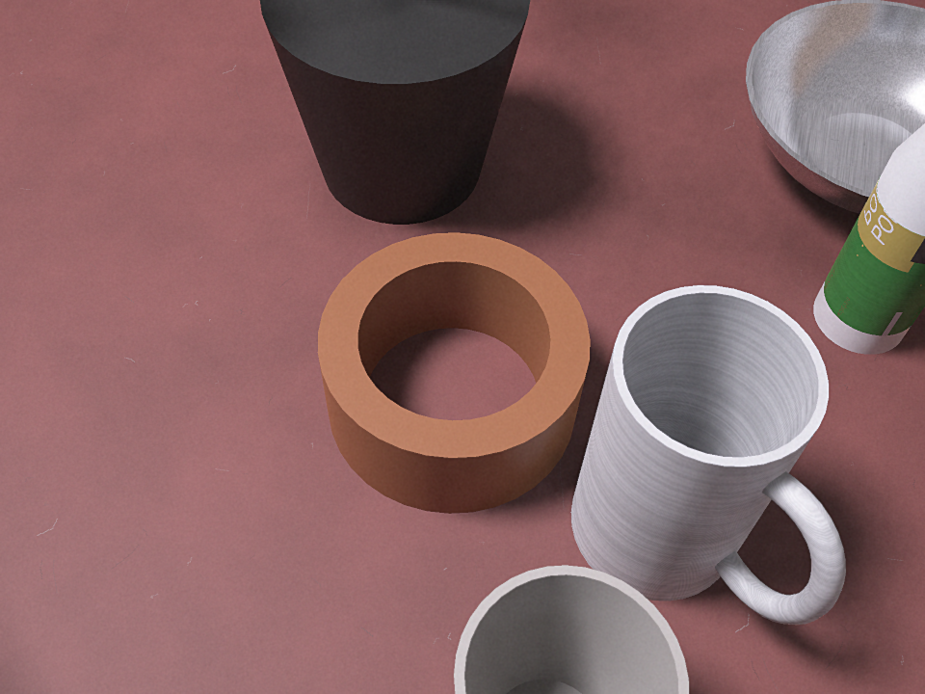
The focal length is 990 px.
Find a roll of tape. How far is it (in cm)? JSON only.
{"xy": [449, 299], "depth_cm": 43.4}
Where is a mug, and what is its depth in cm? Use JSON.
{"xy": [717, 404], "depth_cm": 37.4}
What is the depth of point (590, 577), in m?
0.303
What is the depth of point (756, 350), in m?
0.338
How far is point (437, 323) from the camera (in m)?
0.448
